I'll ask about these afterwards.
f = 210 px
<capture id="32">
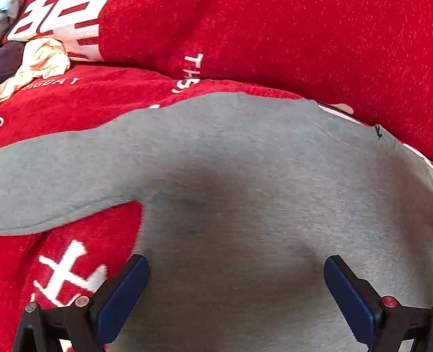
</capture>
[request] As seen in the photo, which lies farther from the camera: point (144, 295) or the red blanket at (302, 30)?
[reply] red blanket at (302, 30)
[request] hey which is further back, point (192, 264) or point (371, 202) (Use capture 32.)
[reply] point (371, 202)
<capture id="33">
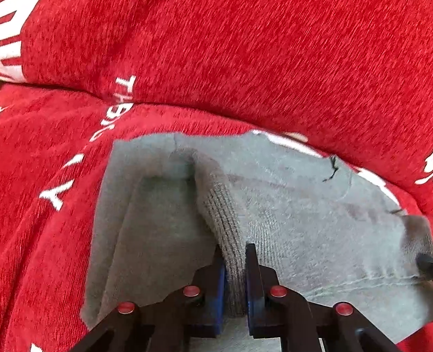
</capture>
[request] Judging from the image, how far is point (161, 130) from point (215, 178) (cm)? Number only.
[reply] 12.3
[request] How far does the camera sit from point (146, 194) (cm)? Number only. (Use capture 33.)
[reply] 16.3
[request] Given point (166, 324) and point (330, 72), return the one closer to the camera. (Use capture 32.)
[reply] point (166, 324)
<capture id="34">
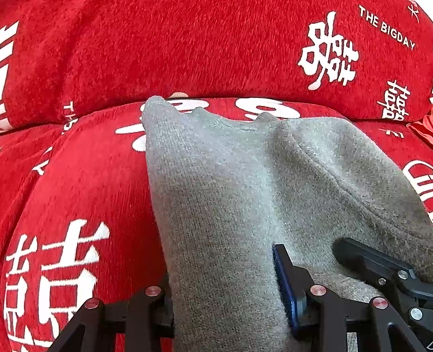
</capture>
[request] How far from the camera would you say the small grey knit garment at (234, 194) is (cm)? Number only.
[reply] 11.8
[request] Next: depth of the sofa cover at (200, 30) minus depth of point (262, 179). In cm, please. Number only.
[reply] 17.8
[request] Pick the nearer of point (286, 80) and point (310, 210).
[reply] point (310, 210)
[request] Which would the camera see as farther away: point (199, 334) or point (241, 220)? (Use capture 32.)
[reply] point (241, 220)
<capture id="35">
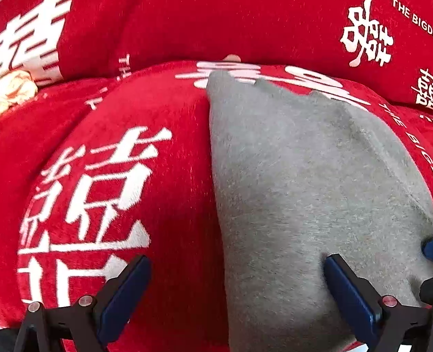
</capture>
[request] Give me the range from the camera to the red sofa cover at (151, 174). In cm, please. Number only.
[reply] 18.7
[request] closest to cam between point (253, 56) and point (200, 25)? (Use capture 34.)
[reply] point (200, 25)
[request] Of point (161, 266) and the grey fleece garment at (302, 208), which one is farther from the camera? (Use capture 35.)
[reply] point (161, 266)
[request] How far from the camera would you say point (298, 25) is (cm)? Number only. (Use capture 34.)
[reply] 33.8
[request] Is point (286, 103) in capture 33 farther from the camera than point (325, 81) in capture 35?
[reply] no
